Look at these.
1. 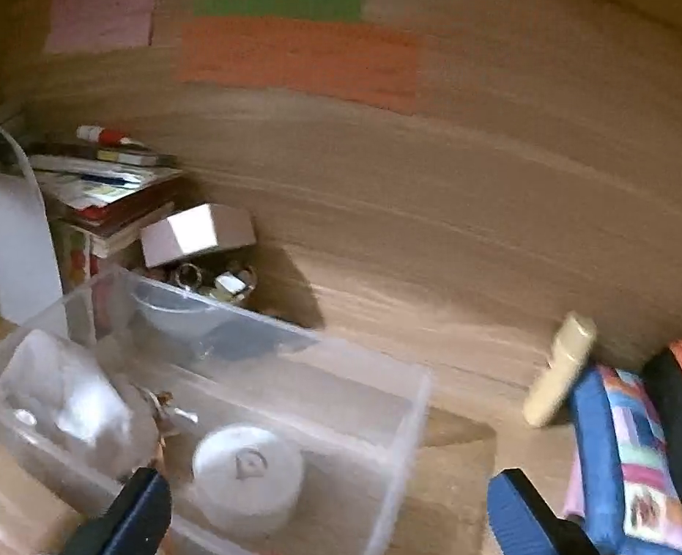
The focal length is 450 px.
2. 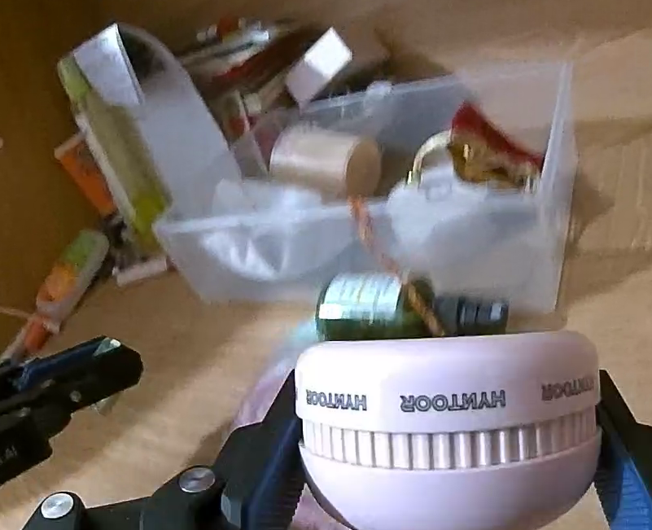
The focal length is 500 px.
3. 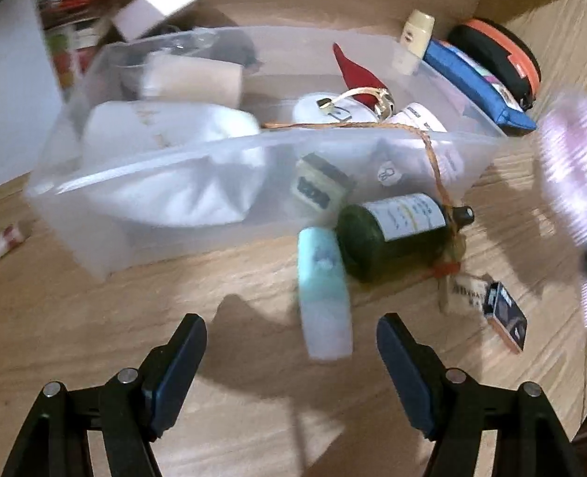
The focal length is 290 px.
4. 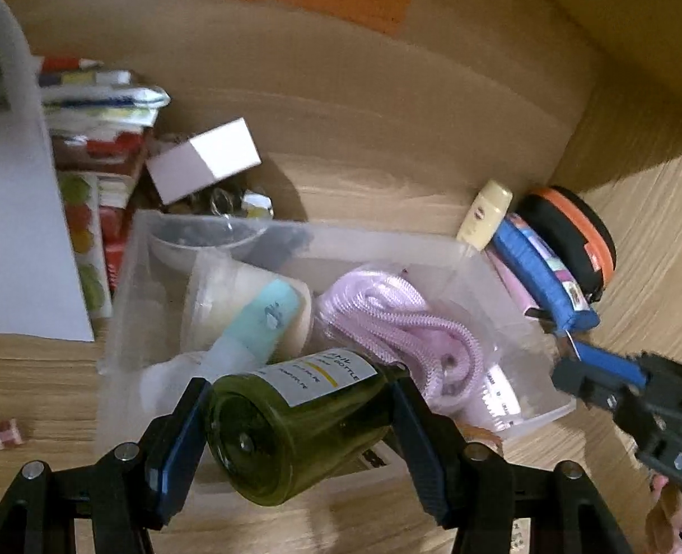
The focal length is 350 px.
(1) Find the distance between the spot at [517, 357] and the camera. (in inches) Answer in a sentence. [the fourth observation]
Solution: It's about 8.8 inches away.
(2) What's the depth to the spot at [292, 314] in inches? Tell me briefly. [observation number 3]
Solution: Around 5.6 inches.
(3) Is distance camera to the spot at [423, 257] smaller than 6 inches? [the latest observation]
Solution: no
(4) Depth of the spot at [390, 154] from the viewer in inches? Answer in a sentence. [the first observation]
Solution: The depth is 13.6 inches.
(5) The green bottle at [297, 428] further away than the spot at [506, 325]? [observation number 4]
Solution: no
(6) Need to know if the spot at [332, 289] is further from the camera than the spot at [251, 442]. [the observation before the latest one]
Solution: yes
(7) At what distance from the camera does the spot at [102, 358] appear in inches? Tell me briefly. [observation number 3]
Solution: Estimated at 4.4 inches.
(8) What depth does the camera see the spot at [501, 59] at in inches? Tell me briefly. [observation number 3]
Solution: Depth: 9.7 inches.
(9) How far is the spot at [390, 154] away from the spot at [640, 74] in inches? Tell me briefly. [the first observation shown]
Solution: Approximately 8.3 inches.
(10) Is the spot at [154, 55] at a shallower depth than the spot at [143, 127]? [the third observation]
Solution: no
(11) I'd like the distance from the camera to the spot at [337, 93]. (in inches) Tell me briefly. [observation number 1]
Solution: Looks like 13.2 inches.
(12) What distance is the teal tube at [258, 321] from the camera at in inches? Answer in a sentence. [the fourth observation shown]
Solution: It's roughly 6.1 inches from the lens.
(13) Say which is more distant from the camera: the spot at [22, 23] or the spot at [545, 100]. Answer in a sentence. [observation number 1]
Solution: The spot at [22, 23] lies farther out.
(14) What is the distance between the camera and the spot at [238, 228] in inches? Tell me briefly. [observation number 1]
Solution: Around 14.8 inches.
